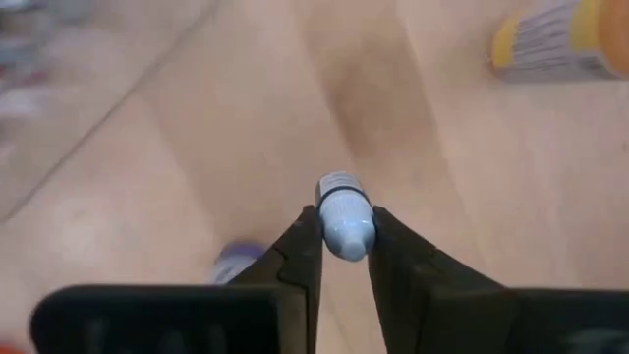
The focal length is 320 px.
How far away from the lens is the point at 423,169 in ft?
0.573

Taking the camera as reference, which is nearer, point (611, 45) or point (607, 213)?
point (611, 45)

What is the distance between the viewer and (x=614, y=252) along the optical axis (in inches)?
6.94

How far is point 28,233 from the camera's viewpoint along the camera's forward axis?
0.199 meters

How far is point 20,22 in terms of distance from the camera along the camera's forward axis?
170 millimetres

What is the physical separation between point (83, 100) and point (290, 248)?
172 mm

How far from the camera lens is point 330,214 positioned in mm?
94

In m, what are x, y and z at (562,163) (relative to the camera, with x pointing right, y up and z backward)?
(0.133, 0.007, -0.168)

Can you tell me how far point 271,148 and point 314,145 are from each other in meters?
0.024

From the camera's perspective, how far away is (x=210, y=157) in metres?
0.180

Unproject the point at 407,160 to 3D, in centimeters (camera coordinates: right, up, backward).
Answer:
(5.1, 0.8, -17.4)

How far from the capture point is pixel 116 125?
7.06 inches

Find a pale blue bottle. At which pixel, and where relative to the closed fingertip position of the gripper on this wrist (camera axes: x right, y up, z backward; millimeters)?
(343, 221), offset (-2, 6, 19)

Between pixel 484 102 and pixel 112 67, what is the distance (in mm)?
200

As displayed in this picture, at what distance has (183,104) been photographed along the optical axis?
0.572 feet

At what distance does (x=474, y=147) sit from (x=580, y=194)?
0.210ft

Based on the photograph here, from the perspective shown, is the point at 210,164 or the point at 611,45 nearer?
the point at 611,45

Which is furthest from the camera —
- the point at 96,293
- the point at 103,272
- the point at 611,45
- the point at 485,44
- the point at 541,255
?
the point at 103,272
